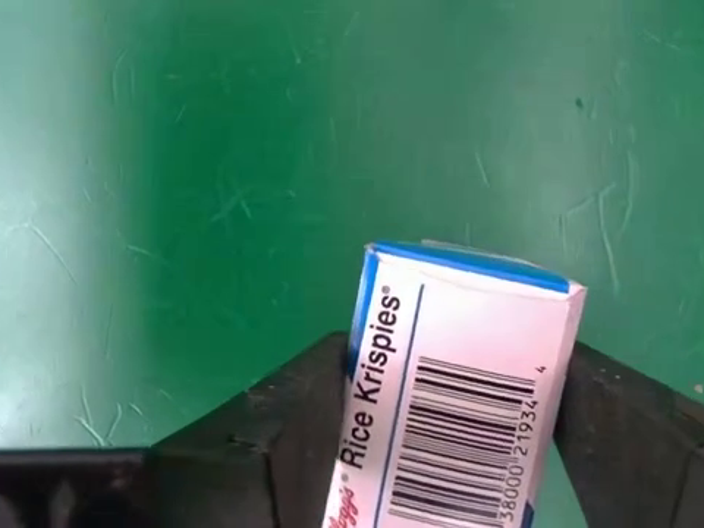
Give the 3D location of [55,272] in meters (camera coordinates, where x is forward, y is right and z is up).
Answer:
(0.251, -0.147, -0.004)

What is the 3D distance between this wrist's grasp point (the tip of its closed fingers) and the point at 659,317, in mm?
129

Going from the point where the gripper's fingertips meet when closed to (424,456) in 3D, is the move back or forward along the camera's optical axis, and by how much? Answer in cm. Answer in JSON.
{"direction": "back", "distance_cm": 2.2}

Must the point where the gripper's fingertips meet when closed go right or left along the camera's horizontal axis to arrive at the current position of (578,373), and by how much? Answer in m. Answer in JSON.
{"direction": "right", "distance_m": 0.019}

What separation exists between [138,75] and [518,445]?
9.53 inches

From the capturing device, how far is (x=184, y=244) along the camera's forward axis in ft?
0.77

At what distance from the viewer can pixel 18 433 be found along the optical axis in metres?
0.25

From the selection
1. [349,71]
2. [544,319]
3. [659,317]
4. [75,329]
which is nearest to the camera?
[544,319]

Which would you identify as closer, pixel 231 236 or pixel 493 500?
pixel 493 500

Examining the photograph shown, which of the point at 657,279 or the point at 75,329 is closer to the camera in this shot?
the point at 657,279

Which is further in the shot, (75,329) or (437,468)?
(75,329)

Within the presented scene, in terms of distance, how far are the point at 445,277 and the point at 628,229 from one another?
5.75 inches

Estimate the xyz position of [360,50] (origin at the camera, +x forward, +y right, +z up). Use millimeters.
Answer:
(216, 4, 97)

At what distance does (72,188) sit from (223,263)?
0.09m

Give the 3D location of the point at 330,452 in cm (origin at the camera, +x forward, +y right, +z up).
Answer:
(8.8, -0.4, -3.5)

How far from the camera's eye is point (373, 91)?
21.4 centimetres

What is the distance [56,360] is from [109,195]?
0.282 ft

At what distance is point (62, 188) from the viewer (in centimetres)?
25.1

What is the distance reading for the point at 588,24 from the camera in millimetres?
192

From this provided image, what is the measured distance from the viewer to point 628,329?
7.30 inches

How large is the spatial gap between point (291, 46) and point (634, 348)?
20.2cm

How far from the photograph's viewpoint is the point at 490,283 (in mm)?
79

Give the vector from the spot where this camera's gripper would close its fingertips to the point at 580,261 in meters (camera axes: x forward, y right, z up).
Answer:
(0.083, 0.074, 0.021)

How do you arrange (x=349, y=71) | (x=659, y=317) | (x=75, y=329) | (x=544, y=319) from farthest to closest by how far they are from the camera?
(x=75, y=329) → (x=349, y=71) → (x=659, y=317) → (x=544, y=319)

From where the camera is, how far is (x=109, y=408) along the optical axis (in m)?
0.24

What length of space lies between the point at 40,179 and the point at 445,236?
0.20 metres

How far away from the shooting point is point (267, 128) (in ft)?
0.74
